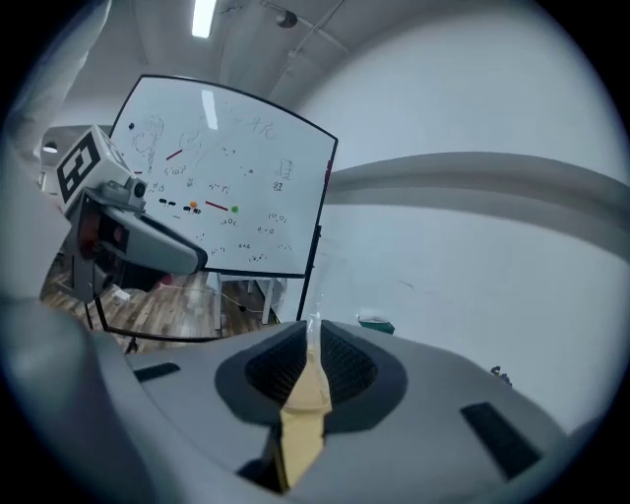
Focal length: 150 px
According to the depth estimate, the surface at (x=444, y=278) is 44.0 cm from the camera.
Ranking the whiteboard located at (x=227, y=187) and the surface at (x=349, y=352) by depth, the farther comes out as the whiteboard located at (x=227, y=187).
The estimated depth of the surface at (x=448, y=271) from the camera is 43.1 cm.
